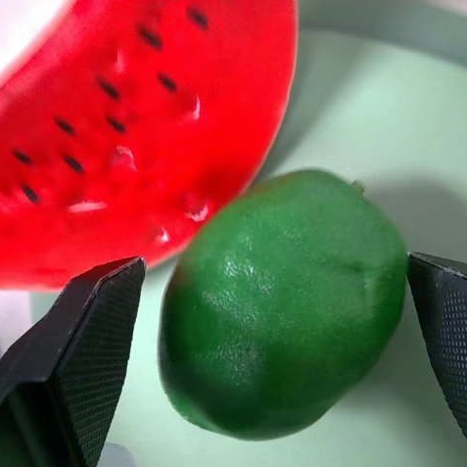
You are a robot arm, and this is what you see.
1. From the camera's view, which side of the watermelon wedge should I push, right or left, to slide it away from the green fruit @ (x=285, y=293)?
A) left
B) right
B) right
2. If a cursor that belongs on the green fruit @ (x=285, y=293) sat on the watermelon wedge instead, which way would it be off, left or right?
A) right
B) left
B) left
3. Using screen coordinates where y increases downward, is the dy needed to move a cursor from the green fruit @ (x=285, y=293) to the watermelon wedge positive or negative?
A) positive
B) negative
B) negative
4. Suppose the picture is drawn on a screen starting at its bottom row. Which shows up first, the green fruit @ (x=285, y=293) or the watermelon wedge?
A) the watermelon wedge
B) the green fruit
B) the green fruit
